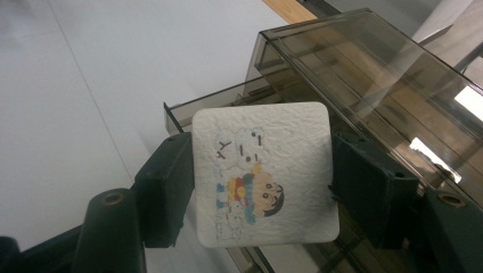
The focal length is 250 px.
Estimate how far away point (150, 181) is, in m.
0.064
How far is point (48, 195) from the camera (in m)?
0.196
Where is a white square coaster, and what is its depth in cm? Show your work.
Location: (262, 147)
Opposite edges: (260, 106), (269, 244)
Apparent span = √((269 − 260)² + (244 − 106)²) = 138 px
Physical span ≈ 4.8 cm
Depth = focal length × physical span ÷ apparent span = 250 × 4.8 ÷ 138 = 8.7 cm
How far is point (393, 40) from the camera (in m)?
0.218
